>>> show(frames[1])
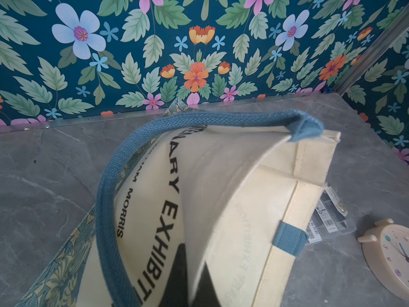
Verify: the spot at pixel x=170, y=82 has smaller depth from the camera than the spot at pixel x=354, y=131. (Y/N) Y
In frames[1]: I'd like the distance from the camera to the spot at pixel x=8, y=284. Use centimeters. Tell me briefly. 24.8 centimeters from the camera.
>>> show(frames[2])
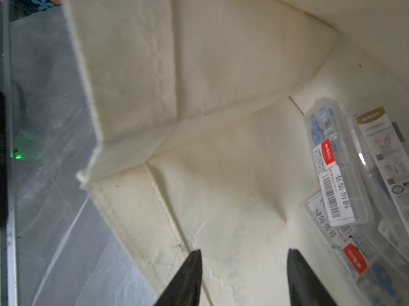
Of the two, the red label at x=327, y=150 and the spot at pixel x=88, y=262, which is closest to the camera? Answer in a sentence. That would be the red label at x=327, y=150.
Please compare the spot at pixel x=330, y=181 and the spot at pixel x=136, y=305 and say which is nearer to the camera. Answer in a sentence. That would be the spot at pixel x=330, y=181.
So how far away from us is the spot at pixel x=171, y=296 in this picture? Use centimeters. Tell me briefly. Roughly 6.8 centimeters.
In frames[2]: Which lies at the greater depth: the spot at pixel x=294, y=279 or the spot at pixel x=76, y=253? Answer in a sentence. It's the spot at pixel x=76, y=253.
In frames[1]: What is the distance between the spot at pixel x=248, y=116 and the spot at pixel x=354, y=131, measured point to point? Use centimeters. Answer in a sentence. They're about 64.9 centimeters apart.
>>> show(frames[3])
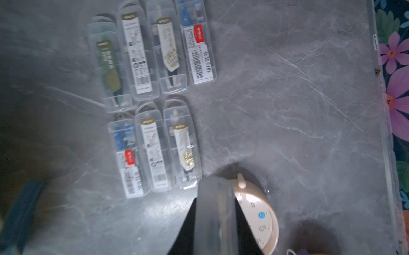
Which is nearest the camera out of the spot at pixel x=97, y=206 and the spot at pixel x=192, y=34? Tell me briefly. Going with the spot at pixel x=192, y=34.
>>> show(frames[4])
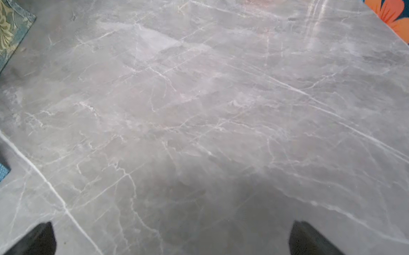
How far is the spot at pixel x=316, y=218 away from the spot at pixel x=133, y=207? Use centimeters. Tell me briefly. roughly 12.2 centimeters
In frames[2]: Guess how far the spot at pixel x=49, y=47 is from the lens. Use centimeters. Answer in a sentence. I'd estimate 37.5 centimeters.
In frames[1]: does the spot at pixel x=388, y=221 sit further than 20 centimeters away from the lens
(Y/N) Y
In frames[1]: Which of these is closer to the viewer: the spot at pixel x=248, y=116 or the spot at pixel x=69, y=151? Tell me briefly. The spot at pixel x=248, y=116.
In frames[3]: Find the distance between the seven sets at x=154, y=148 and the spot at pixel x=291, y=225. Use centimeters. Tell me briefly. approx 26.8 centimeters
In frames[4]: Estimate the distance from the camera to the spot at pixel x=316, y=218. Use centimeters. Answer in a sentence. I'd estimate 18.0 centimeters.
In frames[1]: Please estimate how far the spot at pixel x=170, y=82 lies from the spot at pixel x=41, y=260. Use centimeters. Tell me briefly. Around 43.8 centimeters.
